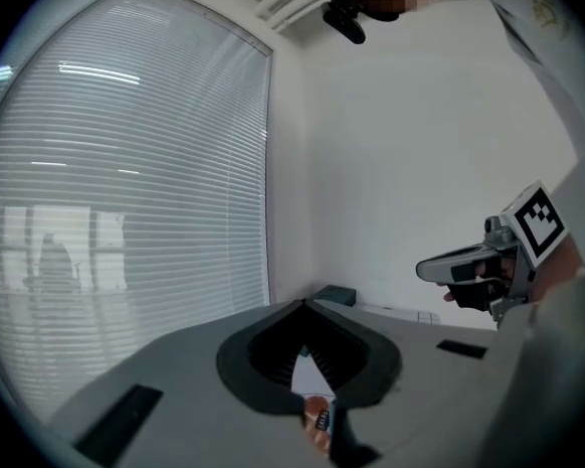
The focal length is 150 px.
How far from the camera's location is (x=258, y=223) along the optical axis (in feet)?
1.960

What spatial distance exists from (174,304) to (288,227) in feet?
1.705

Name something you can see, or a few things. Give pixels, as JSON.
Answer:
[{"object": "bag", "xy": [318, 418]}]

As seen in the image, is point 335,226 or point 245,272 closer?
point 245,272

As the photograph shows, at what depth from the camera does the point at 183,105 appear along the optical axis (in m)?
0.344

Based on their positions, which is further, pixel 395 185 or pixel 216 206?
pixel 395 185

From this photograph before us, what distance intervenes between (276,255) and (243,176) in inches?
13.42

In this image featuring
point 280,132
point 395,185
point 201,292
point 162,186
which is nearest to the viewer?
point 162,186

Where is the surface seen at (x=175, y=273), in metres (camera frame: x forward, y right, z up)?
(0.367, -0.332, -0.113)

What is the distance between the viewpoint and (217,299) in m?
0.460

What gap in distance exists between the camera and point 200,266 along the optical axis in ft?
1.399

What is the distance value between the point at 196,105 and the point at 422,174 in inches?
34.49

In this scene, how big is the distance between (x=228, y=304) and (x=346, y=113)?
103.8cm

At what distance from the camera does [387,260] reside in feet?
1.831

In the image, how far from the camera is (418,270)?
6.55 inches

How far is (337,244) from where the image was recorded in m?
0.710

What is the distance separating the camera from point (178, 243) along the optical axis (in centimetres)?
37.9

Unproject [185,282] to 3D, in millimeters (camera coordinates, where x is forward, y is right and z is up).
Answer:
(387, -314, -143)
